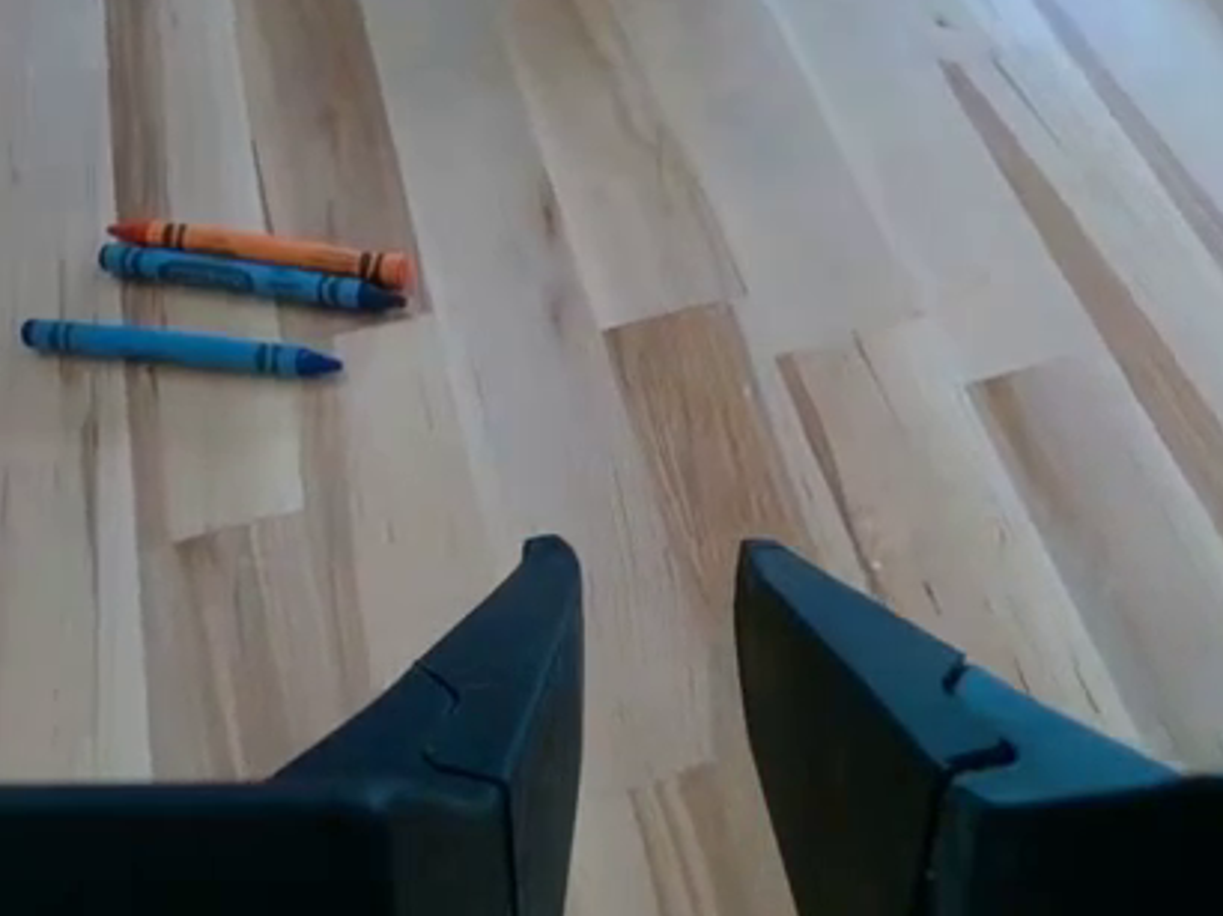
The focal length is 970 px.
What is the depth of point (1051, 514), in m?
0.246
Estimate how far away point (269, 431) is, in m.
0.262
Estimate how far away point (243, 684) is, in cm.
23.1
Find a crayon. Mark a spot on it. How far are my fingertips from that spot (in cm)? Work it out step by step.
Where the fingertips would meet: at (672, 580), depth ≈ 10.9 cm
Crayon: at (61, 338), depth ≈ 27.2 cm
Forward = object depth - fingertip depth = 27.2 - 10.9 = 16.3 cm
Right of the fingertips ≈ -15.7 cm
Down from the fingertips ≈ -4.0 cm
Distance = sqrt(forward^2 + right^2 + down^2) = sqrt(16.3^2 + (-15.7)^2 + (-4.0)^2) = 23.0 cm
